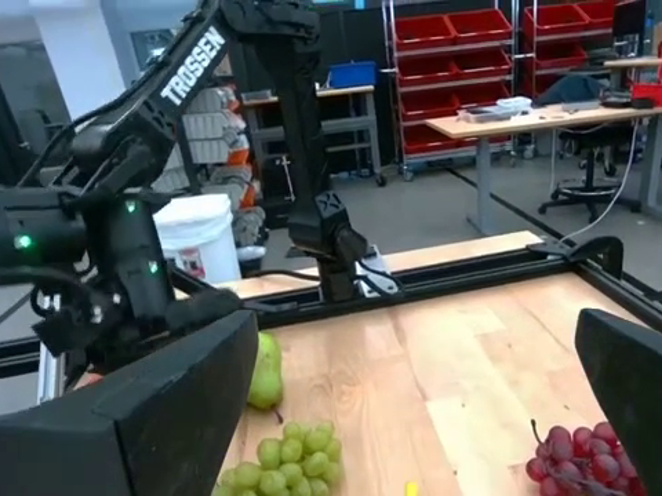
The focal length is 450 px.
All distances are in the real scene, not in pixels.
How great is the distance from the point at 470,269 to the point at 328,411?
0.343 metres

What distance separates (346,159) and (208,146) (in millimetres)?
2192

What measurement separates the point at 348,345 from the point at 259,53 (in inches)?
14.89

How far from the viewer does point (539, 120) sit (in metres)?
2.414

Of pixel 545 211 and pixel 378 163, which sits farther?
pixel 378 163

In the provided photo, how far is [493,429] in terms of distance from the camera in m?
0.412

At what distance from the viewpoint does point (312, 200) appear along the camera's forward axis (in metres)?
0.593

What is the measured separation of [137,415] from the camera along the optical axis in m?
0.065

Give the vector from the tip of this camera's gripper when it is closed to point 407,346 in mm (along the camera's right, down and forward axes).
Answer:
(77, 106, 449)

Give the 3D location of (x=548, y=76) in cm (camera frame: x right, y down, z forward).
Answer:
(214.2, -169.4, 419.2)

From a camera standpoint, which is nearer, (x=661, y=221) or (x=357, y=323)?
(x=357, y=323)

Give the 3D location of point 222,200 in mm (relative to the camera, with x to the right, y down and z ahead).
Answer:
(-549, -244, 2356)

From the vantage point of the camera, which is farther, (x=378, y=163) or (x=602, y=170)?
(x=378, y=163)

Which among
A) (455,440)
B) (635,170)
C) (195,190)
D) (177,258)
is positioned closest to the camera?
(455,440)

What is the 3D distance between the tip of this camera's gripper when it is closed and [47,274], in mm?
346

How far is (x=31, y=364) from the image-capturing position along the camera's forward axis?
0.641 m

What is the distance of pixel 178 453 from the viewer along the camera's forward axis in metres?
0.075

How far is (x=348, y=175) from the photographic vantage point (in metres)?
4.587

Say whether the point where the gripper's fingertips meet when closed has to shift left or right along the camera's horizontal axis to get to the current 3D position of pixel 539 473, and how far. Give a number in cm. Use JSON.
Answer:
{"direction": "right", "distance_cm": 14.4}

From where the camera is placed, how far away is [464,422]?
42.7cm

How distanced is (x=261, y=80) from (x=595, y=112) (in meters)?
2.519

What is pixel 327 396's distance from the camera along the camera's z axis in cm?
49.7

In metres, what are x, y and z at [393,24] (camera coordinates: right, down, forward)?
(0.588, -2.076, 4.083)

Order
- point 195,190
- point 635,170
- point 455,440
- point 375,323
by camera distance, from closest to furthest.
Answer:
point 455,440 < point 375,323 < point 195,190 < point 635,170

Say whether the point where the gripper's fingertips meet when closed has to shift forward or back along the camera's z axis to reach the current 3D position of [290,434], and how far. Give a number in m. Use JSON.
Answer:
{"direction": "forward", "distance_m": 0.275}

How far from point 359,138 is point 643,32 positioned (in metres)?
2.647

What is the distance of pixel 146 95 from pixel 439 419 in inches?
16.27
